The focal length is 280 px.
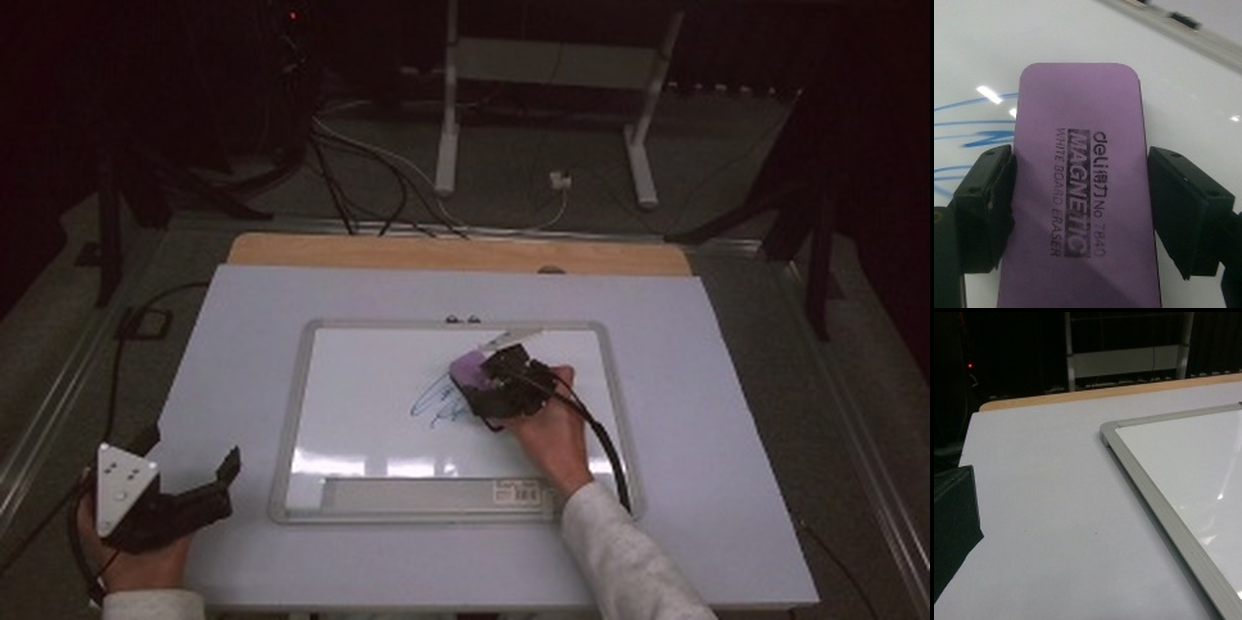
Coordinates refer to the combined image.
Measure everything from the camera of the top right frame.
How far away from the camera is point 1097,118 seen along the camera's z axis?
9.4 centimetres

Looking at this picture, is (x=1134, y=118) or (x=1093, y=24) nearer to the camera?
(x=1134, y=118)

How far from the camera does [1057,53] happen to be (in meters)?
0.15

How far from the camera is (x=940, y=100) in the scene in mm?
135

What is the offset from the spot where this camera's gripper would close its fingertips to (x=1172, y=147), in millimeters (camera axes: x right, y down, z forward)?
(46, -10, 29)

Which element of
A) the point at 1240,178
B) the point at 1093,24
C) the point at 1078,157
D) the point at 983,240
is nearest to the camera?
the point at 983,240

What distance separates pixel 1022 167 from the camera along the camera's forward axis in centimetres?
8.7

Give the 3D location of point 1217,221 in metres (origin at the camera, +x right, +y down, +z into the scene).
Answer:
(0.030, 0.016, 0.070)

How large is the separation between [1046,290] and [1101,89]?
2.61 inches

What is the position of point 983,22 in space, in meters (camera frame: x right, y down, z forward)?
(-0.062, -0.078, 0.158)

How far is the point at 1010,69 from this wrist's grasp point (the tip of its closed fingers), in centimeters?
7.2

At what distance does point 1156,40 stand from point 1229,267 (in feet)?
0.44

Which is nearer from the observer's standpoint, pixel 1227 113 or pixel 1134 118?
pixel 1134 118

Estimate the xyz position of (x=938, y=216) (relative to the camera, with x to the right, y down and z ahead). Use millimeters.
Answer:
(-35, 15, 61)

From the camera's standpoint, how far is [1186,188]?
7.4 centimetres

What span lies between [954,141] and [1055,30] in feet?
0.29

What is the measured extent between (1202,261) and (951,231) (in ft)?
0.20

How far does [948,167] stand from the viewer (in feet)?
0.40

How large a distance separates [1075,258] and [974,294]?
5.1cm

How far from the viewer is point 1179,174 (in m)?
0.08

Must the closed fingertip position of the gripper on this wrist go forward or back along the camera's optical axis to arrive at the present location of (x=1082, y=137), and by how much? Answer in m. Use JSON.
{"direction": "back", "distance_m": 0.021}

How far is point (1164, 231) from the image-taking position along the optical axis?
0.08m

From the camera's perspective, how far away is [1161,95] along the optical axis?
15.3 cm

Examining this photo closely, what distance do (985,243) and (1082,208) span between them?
0.03 m

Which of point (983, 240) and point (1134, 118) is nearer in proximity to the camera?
point (983, 240)

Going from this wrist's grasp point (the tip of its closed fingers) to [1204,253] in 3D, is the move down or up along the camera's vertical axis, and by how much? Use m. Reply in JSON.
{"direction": "down", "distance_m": 0.018}

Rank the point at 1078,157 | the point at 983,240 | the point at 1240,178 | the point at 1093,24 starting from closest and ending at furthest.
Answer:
1. the point at 983,240
2. the point at 1078,157
3. the point at 1240,178
4. the point at 1093,24
